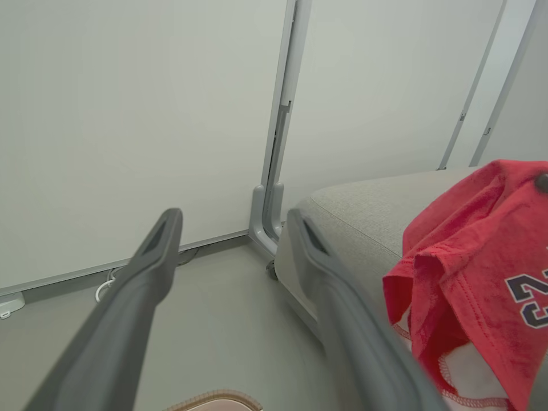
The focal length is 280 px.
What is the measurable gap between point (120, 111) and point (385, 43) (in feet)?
2.74

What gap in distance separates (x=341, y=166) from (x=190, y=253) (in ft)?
2.08

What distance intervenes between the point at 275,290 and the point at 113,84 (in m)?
0.67

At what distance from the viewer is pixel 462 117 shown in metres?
1.42

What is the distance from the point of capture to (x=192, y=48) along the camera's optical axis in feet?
1.93

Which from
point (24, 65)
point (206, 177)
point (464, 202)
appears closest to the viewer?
point (464, 202)

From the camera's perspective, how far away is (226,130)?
73.0cm

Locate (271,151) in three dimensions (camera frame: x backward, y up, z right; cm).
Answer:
(-85.5, 16.6, -0.9)

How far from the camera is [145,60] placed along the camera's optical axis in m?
0.55

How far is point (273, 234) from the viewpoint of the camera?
37.96 inches

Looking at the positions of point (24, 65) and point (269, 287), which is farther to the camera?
point (269, 287)

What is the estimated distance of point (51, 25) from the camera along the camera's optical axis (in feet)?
1.41

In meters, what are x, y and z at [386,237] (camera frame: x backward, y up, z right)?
(-0.497, -0.054, 0.188)

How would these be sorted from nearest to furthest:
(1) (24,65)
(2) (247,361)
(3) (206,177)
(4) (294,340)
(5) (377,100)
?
(1) (24,65), (2) (247,361), (4) (294,340), (3) (206,177), (5) (377,100)

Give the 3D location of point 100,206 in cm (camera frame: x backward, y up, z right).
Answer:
(-61.9, -0.4, -40.9)

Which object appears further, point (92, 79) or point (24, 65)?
point (92, 79)

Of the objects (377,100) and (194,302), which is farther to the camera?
(377,100)

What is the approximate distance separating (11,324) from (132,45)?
68.3 centimetres

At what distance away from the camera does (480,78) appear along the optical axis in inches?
52.33

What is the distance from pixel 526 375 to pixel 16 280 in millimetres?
847

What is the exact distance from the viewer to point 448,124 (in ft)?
4.51

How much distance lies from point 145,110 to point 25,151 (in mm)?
249

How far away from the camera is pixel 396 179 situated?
0.76m
